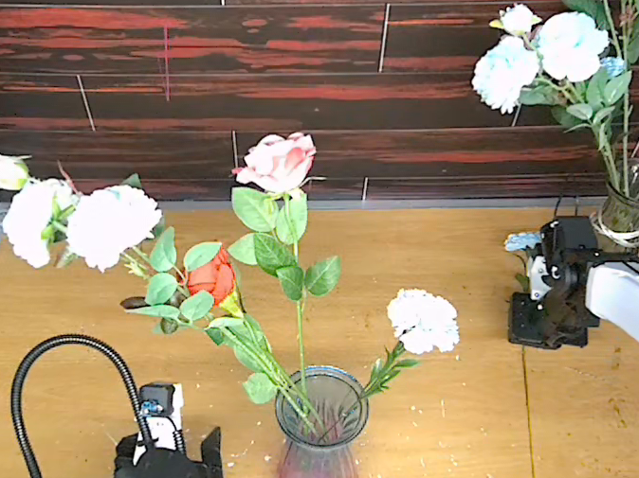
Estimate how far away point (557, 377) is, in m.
1.005
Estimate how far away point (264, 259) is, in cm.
71.9
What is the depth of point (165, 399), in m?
0.696
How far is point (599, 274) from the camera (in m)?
0.734
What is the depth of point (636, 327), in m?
0.666
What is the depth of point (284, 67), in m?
1.025
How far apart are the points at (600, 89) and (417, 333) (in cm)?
39.0
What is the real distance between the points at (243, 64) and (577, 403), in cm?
68.4
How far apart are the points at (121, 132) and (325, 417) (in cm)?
60.9
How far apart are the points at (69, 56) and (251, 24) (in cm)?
27.2
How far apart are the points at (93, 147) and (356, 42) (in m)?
0.459
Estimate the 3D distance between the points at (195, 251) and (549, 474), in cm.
59.3
